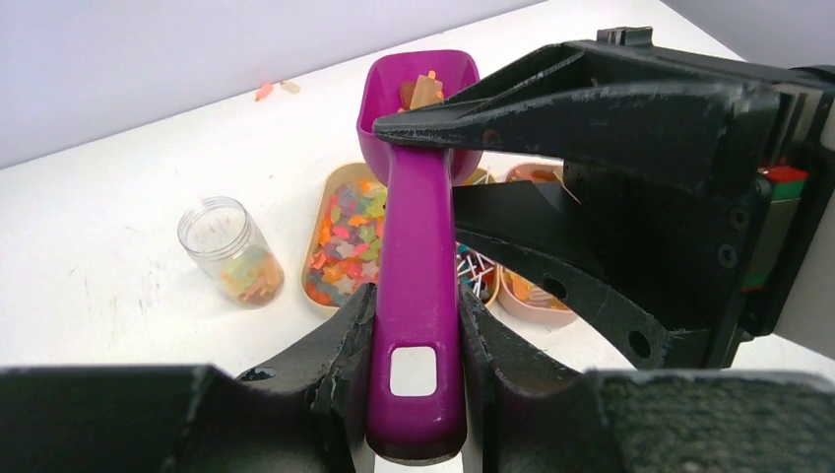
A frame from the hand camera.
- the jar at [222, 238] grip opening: 6.0 cm.
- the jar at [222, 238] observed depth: 38.4 cm.
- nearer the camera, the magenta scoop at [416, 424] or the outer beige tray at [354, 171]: The magenta scoop.
